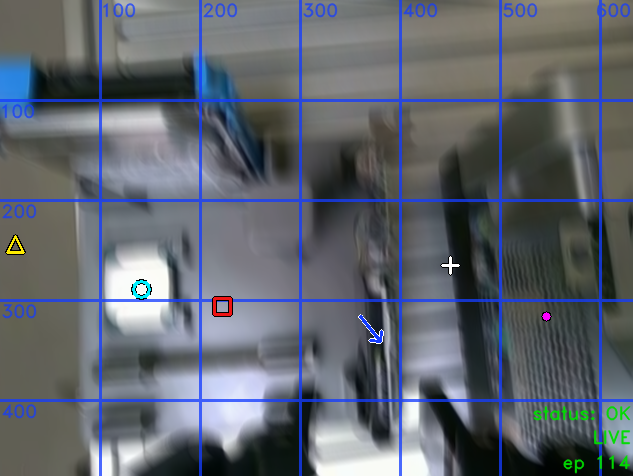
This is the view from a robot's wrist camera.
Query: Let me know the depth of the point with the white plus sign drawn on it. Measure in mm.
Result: 328 millimeters
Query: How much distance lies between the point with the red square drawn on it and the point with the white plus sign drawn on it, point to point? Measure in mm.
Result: 165 millimeters
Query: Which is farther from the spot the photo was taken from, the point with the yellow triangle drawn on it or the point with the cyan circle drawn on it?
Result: the point with the yellow triangle drawn on it
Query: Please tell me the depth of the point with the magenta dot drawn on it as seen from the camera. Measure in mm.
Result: 219 millimeters
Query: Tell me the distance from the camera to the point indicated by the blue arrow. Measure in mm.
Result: 240 millimeters
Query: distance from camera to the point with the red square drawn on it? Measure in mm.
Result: 321 millimeters
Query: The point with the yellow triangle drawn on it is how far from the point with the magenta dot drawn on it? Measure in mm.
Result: 1352 millimeters
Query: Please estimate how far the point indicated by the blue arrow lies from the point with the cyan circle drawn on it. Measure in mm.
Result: 165 millimeters
